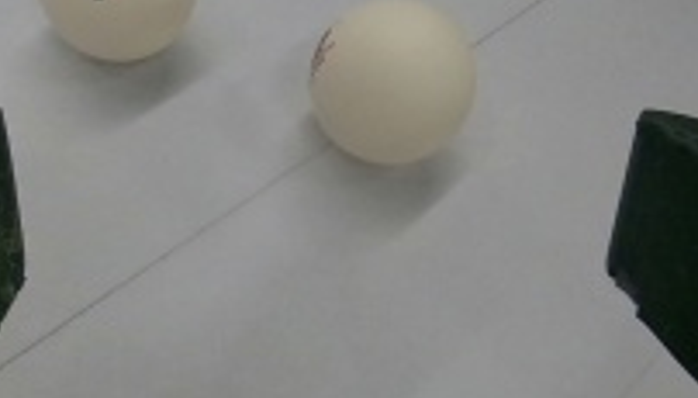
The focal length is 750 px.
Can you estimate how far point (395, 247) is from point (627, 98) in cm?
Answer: 9.7 cm.
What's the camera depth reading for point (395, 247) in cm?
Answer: 18.4 cm.
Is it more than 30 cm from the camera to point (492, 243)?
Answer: No.
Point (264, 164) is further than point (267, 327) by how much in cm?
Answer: 2.5 cm.
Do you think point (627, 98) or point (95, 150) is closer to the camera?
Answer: Point (95, 150).
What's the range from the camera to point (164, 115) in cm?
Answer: 19.0 cm.
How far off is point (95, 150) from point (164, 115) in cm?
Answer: 2.1 cm.
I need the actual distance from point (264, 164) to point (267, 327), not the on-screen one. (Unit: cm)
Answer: 4.5 cm.
